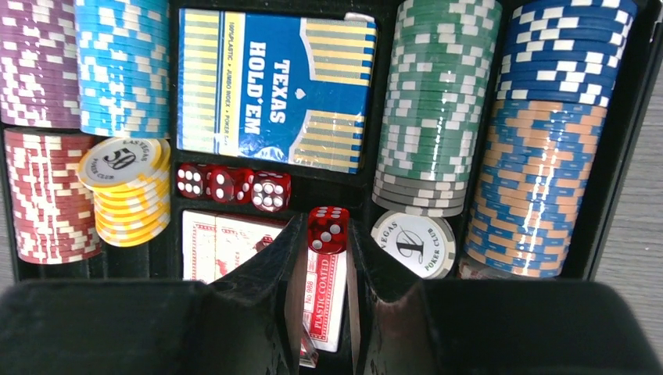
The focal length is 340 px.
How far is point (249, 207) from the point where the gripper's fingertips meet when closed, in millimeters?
50

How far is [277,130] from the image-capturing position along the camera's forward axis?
0.156m

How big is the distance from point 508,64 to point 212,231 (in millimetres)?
156

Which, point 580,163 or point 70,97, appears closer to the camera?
point 580,163

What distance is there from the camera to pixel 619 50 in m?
0.115

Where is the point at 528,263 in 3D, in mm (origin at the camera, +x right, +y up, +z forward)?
(76, -29, 131)

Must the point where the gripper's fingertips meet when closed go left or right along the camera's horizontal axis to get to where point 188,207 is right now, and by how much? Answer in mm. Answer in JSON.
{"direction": "left", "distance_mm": 73}

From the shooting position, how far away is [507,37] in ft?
0.429

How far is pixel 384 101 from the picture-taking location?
0.148m

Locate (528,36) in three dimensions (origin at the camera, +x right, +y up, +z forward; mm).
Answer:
(71, 55, 122)

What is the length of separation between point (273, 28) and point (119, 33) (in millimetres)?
65

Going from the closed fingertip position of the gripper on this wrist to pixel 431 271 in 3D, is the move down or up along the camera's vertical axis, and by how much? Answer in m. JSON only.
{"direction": "down", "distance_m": 0.022}

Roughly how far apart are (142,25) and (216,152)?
0.205 feet

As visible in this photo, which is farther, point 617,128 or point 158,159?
point 158,159

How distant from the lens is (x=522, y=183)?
12.7cm

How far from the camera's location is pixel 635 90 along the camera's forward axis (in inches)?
4.90

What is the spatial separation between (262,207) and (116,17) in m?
0.102

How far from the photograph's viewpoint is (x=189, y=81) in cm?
15.9

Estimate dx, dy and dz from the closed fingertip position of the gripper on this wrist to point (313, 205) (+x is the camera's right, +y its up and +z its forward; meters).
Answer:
(-0.007, 0.008, 0.020)

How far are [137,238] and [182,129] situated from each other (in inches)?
2.38

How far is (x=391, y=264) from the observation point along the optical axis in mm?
93

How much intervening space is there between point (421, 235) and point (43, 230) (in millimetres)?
188

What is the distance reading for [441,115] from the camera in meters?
0.125

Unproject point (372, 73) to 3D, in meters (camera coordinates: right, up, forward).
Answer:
(0.017, 0.050, 0.147)
